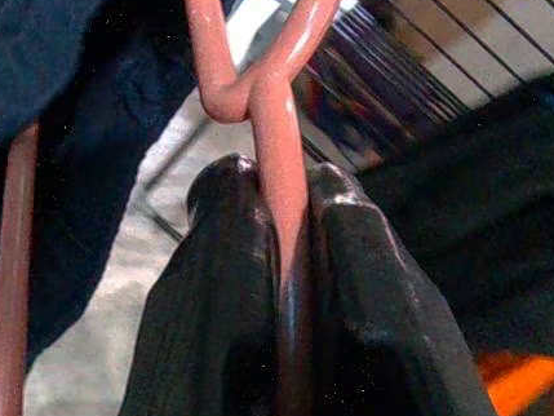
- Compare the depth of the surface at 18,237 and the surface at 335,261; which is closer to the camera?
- the surface at 335,261
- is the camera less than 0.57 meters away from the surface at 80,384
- no
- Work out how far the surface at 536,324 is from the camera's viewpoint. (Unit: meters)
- ~0.479 meters
